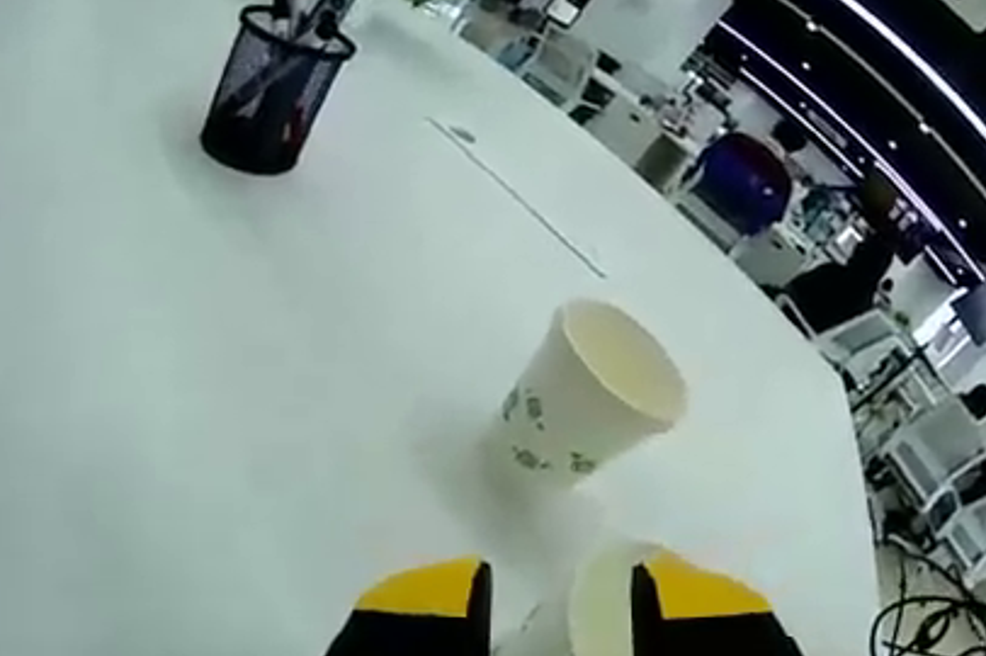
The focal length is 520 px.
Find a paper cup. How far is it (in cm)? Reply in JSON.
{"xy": [598, 387], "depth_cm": 20.2}
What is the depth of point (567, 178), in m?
0.705
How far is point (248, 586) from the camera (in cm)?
14.2
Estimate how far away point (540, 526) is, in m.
0.246
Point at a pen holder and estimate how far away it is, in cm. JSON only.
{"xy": [275, 83], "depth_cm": 26.1}
